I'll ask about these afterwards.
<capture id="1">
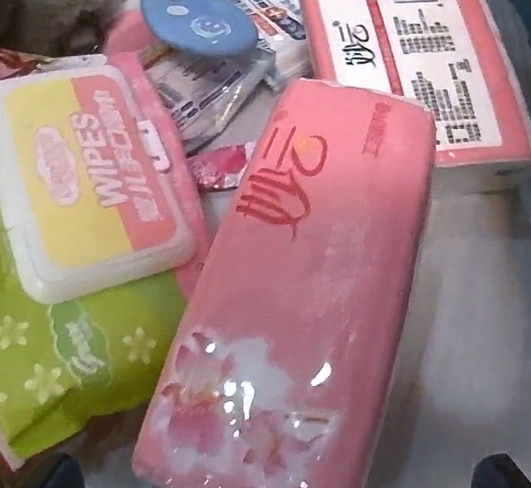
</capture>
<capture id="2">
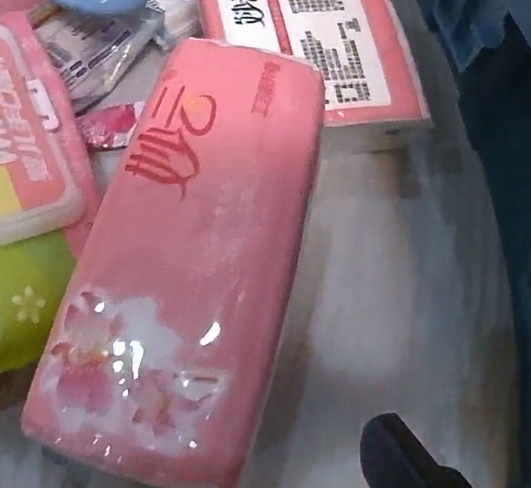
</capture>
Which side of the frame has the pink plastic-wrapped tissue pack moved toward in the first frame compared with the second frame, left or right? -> right
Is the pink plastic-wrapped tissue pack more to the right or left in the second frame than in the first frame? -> left
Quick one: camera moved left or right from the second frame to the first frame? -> left
